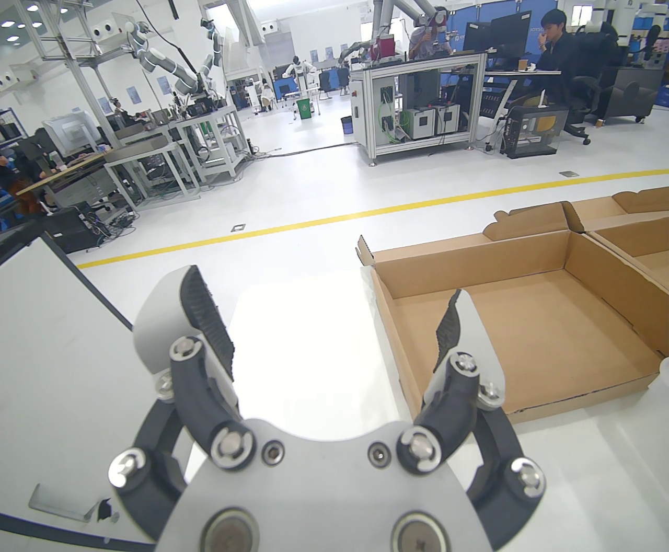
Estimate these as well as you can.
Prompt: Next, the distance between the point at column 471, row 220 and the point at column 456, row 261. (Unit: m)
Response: roughly 1.66 m

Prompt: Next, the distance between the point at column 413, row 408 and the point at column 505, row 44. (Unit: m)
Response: roughly 3.71 m

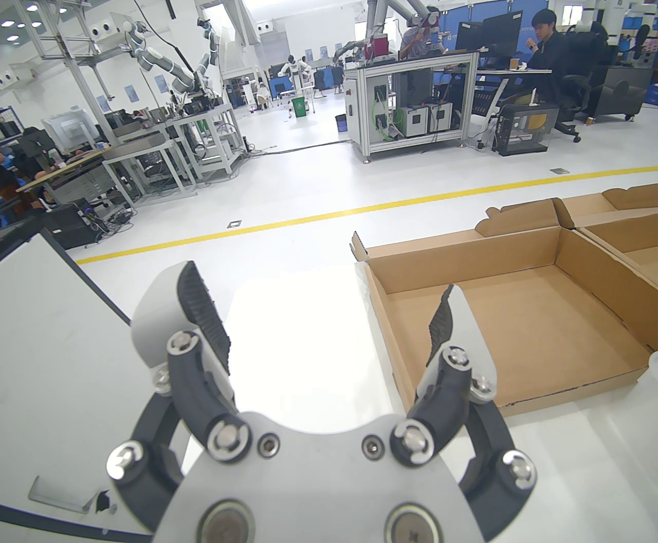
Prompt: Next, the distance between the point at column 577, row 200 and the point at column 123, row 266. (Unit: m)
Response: roughly 2.75 m

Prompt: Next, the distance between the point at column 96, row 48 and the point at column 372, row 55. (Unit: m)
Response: roughly 3.80 m

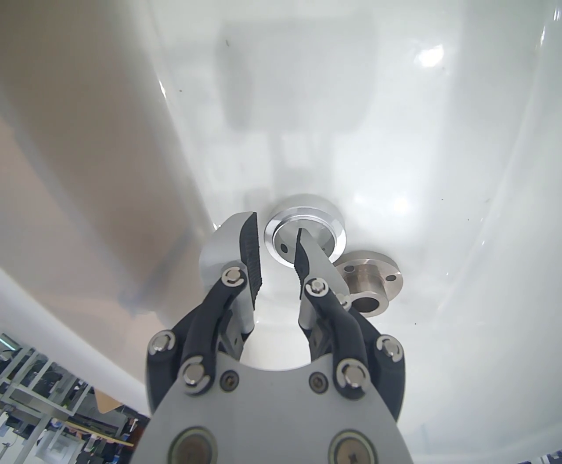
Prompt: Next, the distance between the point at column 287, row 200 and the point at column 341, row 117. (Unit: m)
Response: roughly 0.05 m

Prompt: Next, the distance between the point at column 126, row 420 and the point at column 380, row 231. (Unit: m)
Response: roughly 4.17 m

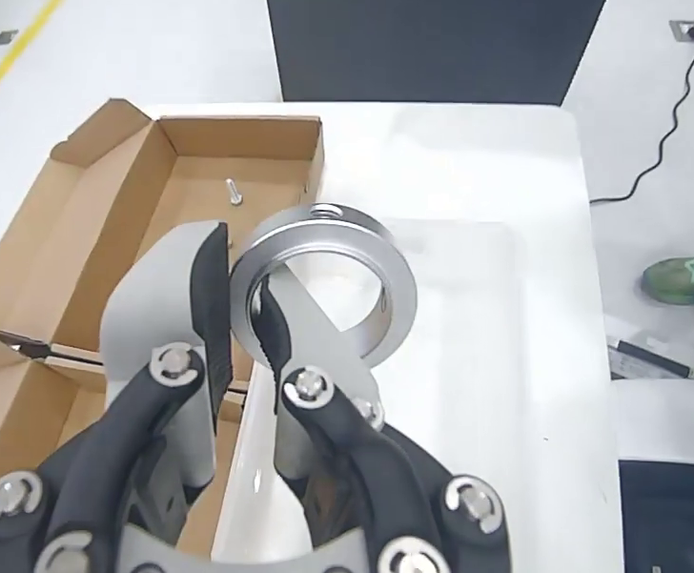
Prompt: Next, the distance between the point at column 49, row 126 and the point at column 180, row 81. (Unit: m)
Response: roughly 0.58 m

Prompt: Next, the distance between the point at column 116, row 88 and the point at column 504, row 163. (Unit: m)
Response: roughly 1.77 m

